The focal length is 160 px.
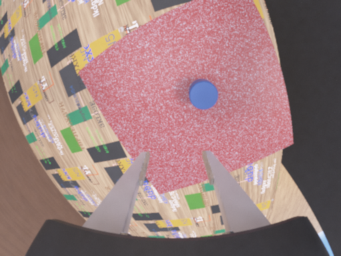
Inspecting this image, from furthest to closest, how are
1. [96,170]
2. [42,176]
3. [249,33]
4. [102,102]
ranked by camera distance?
1. [42,176]
2. [96,170]
3. [102,102]
4. [249,33]

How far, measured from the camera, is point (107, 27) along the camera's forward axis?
0.241 m

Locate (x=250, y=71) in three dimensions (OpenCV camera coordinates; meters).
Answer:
(0.149, -0.106, 0.253)

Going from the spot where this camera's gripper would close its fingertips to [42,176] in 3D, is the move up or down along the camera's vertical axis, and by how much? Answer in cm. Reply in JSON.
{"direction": "down", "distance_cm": 16.1}

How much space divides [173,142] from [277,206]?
215.1cm

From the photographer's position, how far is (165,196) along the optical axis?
41.1 centimetres

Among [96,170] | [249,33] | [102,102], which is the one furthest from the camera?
[96,170]

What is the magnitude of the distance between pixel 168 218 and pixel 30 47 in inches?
26.19

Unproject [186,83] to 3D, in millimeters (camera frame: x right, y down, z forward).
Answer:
(29, -81, 277)

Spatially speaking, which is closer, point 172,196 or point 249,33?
point 249,33

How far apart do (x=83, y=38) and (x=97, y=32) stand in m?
0.036

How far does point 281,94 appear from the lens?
0.262m

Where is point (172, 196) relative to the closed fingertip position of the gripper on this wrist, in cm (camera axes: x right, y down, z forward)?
(0.2, 17.2, 28.4)

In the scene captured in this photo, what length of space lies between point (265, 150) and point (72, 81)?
472 millimetres

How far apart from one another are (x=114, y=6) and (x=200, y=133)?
31.1cm

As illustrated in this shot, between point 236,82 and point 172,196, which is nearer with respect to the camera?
point 236,82

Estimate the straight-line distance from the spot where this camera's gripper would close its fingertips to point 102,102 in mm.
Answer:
248

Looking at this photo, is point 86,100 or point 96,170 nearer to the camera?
point 86,100

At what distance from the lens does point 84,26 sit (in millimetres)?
240

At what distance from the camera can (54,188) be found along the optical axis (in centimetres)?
45.9

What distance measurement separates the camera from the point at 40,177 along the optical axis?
0.412m

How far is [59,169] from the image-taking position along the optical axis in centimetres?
42.4

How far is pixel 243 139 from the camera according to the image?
1.026 feet

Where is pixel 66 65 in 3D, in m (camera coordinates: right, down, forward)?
(-0.234, -0.140, 0.278)

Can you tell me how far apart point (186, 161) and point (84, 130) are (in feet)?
0.837

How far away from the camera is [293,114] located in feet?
2.193

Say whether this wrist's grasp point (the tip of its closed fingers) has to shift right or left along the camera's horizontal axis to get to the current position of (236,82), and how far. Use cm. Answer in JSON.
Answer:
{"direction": "right", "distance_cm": 11.8}
